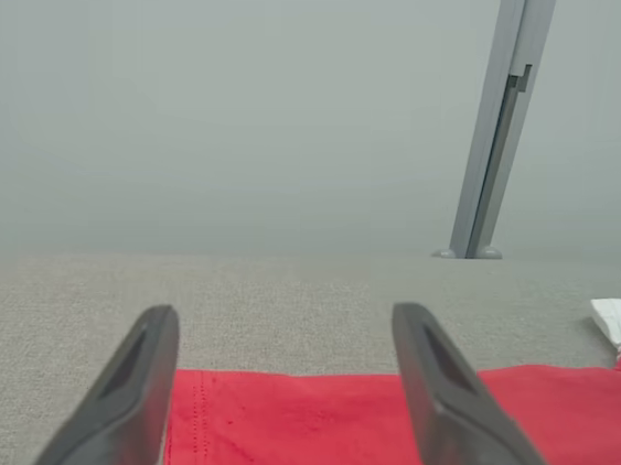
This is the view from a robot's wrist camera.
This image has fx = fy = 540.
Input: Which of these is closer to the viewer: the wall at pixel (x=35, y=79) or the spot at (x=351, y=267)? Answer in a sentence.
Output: Looking at the wall at pixel (x=35, y=79) and the spot at (x=351, y=267), the camera sits closer to the spot at (x=351, y=267).
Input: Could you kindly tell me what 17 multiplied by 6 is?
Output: 17 multiplied by 6 is 102.
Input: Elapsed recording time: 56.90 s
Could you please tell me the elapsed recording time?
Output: The elapsed recording time is 56.90 s.
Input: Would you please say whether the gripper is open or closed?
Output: It is open.
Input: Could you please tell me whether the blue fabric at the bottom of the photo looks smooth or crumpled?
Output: The fabric at the bottom is actually red rather than blue, and it looks mostly smooth.
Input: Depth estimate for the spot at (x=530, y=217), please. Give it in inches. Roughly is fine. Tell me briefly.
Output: The camera depth at the spot at (x=530, y=217) is 32 inches.
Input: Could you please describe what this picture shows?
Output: Two dark, blurry gripper fingers are held apart over red fabric on a grey textured surface, with a pale wall, a grey metal post and a small white item at the right edge.
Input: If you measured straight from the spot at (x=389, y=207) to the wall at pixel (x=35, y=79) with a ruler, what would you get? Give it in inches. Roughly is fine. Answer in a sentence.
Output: In the real scene, the spot at (x=389, y=207) and the wall at pixel (x=35, y=79) are separated by 19 inches, point to point.
